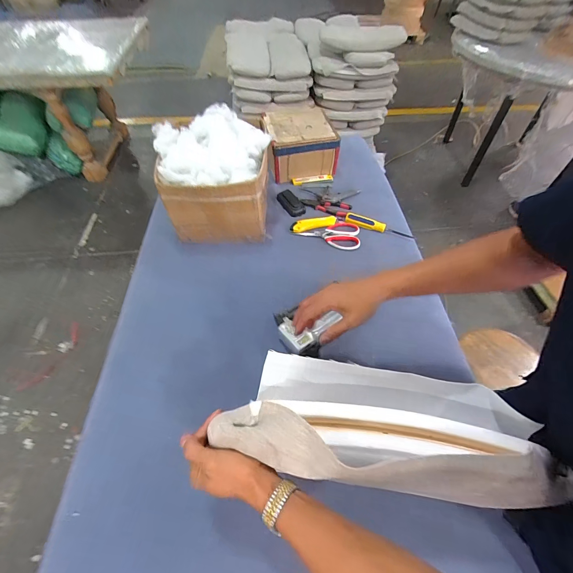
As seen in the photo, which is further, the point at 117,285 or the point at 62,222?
the point at 62,222

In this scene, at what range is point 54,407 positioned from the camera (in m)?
1.285

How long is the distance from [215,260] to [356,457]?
1.854 ft

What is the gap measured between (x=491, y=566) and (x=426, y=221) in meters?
1.830

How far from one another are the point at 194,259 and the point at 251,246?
6.00 inches

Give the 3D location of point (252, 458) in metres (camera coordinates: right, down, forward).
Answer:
(-0.041, 0.205, 0.355)

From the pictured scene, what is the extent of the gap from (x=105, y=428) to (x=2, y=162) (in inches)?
95.22

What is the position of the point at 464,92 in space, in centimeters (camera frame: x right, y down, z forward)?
(111.2, -120.8, 186.4)

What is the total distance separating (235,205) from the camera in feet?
2.348

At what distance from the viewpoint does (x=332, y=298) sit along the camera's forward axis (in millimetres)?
452

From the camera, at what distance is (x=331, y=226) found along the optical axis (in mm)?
863

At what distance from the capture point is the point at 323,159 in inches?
37.36

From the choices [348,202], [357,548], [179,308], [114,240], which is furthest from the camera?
[114,240]

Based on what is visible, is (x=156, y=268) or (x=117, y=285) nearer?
(x=156, y=268)

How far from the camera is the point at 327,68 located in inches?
62.33

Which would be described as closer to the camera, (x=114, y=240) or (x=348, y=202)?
(x=348, y=202)

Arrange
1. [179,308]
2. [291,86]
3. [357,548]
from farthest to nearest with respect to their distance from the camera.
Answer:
[291,86]
[179,308]
[357,548]

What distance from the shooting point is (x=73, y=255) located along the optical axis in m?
1.782

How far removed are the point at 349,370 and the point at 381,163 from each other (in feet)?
7.207

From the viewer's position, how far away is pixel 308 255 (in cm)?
81.0

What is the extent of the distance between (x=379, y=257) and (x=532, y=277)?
1.409 ft

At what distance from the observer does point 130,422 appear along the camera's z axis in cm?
54.7

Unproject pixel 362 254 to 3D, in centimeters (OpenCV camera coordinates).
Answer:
(20.7, -8.7, 81.4)
